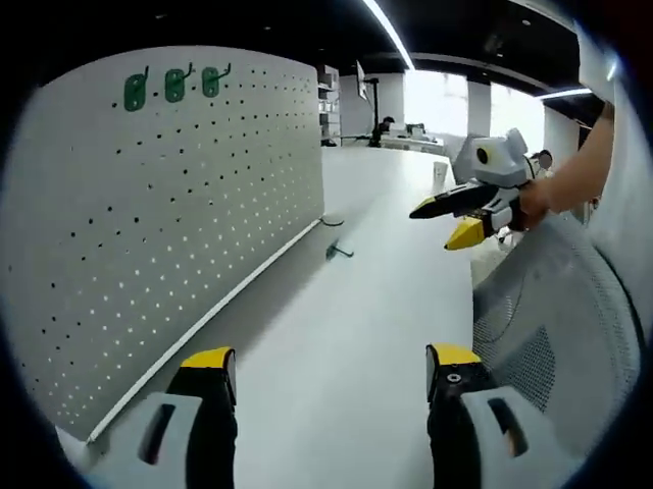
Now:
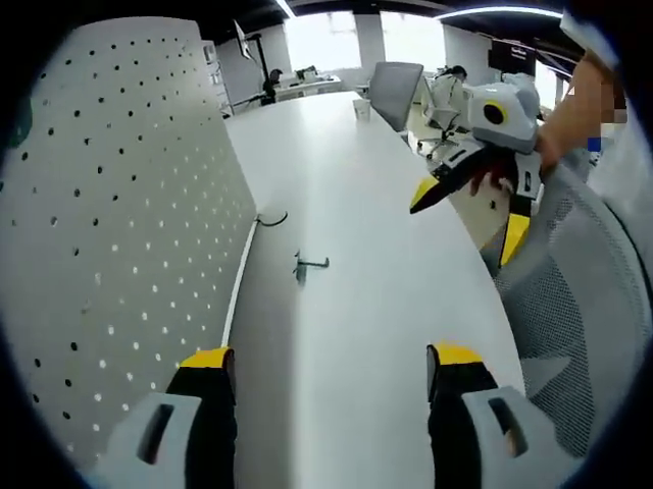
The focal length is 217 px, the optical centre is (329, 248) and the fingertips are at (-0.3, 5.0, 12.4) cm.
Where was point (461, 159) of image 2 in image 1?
[459, 191]
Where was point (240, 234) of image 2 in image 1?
[301, 221]
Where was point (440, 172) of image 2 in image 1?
[440, 196]
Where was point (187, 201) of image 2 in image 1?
[270, 183]
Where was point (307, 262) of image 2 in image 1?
[338, 249]
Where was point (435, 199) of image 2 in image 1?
[431, 213]
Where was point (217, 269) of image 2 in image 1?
[270, 233]
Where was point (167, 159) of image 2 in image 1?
[268, 153]
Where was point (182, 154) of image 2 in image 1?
[278, 153]
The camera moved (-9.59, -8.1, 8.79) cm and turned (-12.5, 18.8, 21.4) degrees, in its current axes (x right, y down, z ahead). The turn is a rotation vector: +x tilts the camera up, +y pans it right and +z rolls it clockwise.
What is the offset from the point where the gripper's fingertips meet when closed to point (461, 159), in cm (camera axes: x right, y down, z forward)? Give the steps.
In image 1: (459, 191)
Lens distortion: too large to triangulate
Estimated depth ≈ 18.8 cm
Right of the camera ≈ 14.3 cm
Down from the camera ≈ -9.7 cm
Offset = (right, down, depth) - fingertips = (14.3, -9.7, 18.8) - (-0.3, 5.0, 12.4) = (14.6, -14.7, 6.4) cm
Between the fingers? no
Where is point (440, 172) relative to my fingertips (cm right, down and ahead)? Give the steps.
In image 1: (440, 196)
Lens distortion: large, but it mostly cancels out here
Without the rotation = (440, 196) rotated by (12.5, -18.8, -21.4) degrees = (334, 125)
Shift in x = 334 - 440 = -106 px
Pixels from centre = 334 - 329 = 5 px
Depth = (focal length × move right - pixels from centre × move ahead) / shift = (217 × (-9.59) - 5 × 8.79) / (-106) = (-2081.03 - 43.95) / (-106) = -2124.98 / (-106) = 20.0 cm
Right of the camera ≈ 11.9 cm
Down from the camera ≈ -8.2 cm
Offset = (right, down, depth) - fingertips = (11.9, -8.2, 20.0) - (-0.3, 5.0, 12.4) = (12.2, -13.2, 7.6) cm
Between the fingers? no
